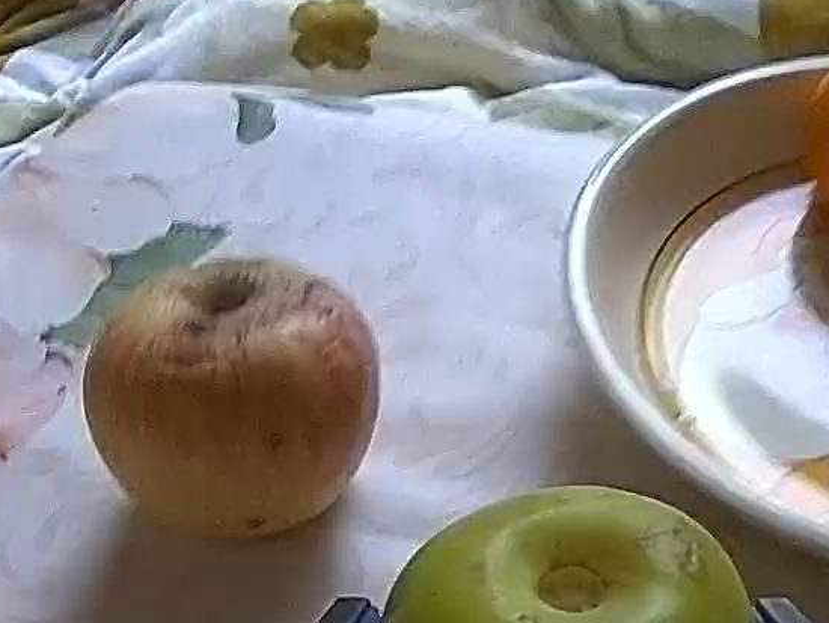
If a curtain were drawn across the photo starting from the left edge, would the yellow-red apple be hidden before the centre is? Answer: yes
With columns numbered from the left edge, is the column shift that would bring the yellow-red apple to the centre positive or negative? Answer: positive
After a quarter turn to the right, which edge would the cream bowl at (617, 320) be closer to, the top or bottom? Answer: bottom
